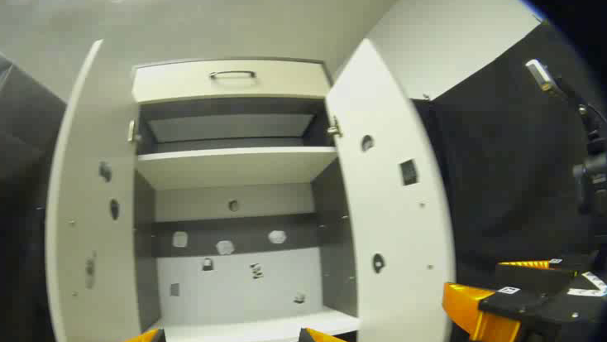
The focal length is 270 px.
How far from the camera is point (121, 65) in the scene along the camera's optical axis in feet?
1.273

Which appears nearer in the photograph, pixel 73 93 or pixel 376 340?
pixel 73 93

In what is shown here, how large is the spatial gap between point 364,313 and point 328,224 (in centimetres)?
28.3

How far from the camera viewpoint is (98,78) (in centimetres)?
29.1

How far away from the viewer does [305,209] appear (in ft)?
2.488

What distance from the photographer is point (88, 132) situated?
260 millimetres

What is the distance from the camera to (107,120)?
1.085 feet

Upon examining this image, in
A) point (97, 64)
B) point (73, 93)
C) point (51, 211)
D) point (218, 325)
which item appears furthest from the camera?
point (218, 325)

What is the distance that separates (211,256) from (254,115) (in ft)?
1.464

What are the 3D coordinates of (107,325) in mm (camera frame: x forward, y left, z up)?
(214, 244, -225)

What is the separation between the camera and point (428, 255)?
308 millimetres

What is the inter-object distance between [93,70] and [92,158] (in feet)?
0.505

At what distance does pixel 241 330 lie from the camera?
1.534 feet

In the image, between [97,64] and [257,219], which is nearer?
[97,64]

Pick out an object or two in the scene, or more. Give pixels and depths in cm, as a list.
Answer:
- white shoe cabinet (231, 243): 66.1 cm

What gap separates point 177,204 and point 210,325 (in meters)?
0.383

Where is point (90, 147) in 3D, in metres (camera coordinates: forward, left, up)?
(0.267, 0.274, 0.049)

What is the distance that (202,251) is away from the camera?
0.631 meters
